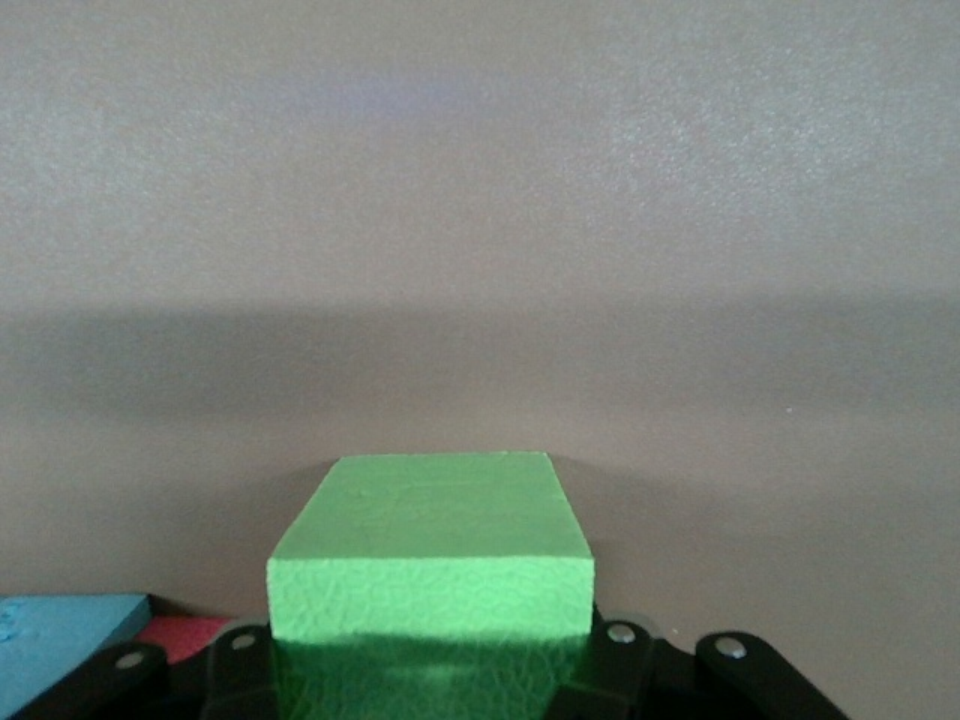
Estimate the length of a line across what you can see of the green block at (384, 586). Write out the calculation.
Physical size ≈ 6.1 cm
Opposite edges: (267, 586), (591, 586)
Size in the image = 591 - 267 = 324 px
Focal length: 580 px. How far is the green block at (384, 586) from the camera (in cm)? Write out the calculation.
Depth = focal length · physical size / size in the image = 580 · 6.1 / 324 = 10.9 cm
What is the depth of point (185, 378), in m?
0.16
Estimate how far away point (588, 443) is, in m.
0.17
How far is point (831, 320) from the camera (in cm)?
15.8
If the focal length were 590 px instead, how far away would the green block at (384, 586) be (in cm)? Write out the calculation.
Depth = focal length · physical size / size in the image = 590 · 6.1 / 324 = 11.1 cm
